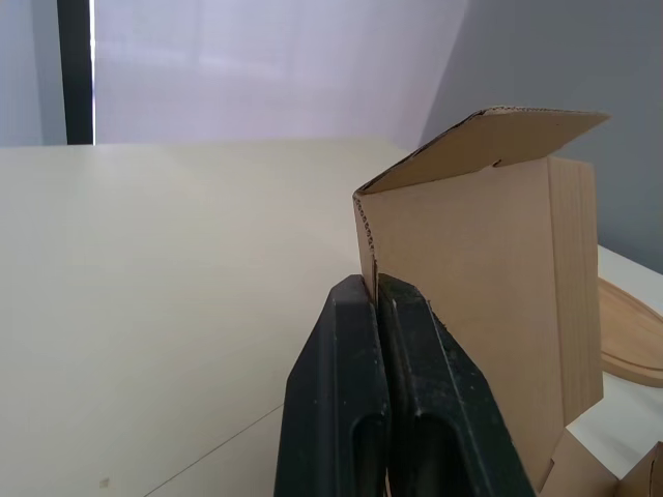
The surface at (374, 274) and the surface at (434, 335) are 2.1 cm apart.
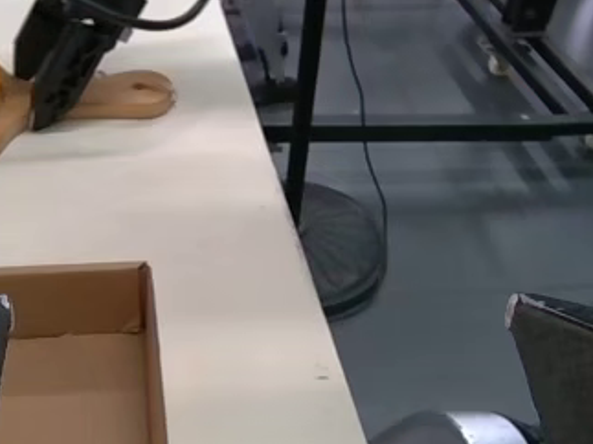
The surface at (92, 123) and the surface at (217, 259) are 14.4 cm apart.
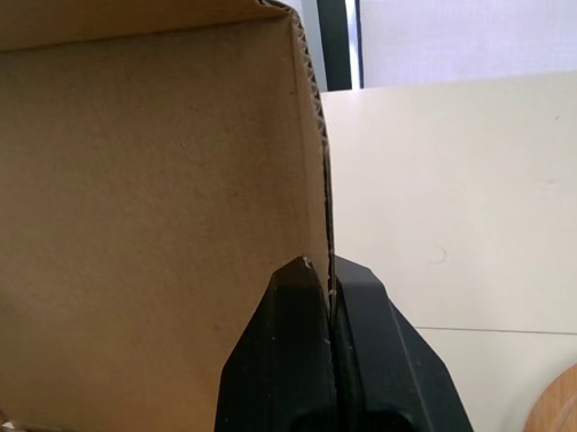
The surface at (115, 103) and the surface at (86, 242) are 5.0 cm apart.
